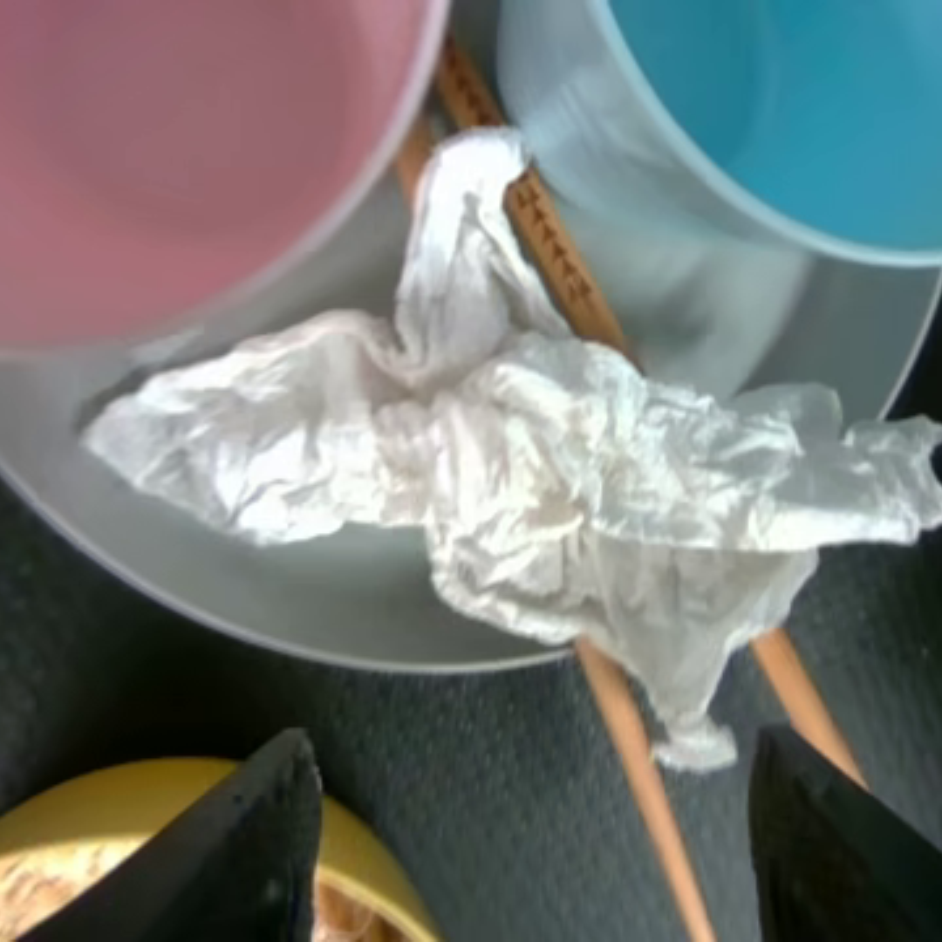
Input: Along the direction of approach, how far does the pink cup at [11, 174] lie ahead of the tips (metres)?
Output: Estimated 0.073m.
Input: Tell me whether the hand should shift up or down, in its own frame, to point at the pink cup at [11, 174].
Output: To aim directly at the pink cup at [11, 174], the end effector must shift, in its own frame, up.
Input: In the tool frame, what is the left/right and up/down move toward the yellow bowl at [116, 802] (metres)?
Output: Aligning the claw with the yellow bowl at [116, 802] in the end effector's frame takes 0.070m to the left and 0.039m down.
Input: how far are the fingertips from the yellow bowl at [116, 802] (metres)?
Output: I estimate 0.086m.
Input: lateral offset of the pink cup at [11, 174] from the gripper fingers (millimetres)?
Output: Roughly 85mm to the left for the pink cup at [11, 174].
